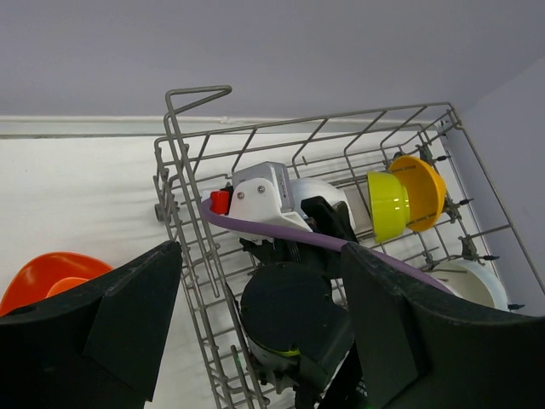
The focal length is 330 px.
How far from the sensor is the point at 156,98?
0.50 m

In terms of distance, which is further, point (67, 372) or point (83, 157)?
point (83, 157)

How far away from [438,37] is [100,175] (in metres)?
0.56

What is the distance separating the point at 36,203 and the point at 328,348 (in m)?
0.44

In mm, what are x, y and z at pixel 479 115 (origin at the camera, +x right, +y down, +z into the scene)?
(469, -215, 754)

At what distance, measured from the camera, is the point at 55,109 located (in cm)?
47.8

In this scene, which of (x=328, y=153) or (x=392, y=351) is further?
(x=328, y=153)

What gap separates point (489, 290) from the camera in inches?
19.11

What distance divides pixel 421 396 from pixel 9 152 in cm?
56.1

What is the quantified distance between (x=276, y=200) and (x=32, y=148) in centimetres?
41.0

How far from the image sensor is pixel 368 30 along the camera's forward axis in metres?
0.47

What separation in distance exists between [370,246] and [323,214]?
1.075 feet

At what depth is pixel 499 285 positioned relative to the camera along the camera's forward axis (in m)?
0.50

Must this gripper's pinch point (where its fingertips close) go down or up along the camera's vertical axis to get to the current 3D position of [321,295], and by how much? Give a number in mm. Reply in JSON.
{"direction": "down", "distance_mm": 36}

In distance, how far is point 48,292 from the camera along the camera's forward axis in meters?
0.41

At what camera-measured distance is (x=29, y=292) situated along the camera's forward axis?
1.217 feet

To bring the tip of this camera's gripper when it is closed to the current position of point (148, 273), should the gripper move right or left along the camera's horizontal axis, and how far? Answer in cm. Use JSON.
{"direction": "left", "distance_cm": 3.6}

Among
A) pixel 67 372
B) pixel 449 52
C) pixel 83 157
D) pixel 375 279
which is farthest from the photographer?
pixel 449 52

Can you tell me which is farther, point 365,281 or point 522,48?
point 522,48

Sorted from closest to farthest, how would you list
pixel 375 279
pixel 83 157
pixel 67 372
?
1. pixel 67 372
2. pixel 375 279
3. pixel 83 157

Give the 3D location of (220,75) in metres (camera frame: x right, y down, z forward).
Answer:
(-0.081, -0.197, 0.489)

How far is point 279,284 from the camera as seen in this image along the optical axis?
211 millimetres

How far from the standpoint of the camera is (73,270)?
0.41 metres

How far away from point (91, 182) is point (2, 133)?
13.4 cm

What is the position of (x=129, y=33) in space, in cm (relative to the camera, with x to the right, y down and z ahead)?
(-17.1, -20.7, 38.9)

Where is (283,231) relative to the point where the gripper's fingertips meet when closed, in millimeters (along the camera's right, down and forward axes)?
(12, 0, 97)

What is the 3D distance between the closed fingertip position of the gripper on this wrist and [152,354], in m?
0.06
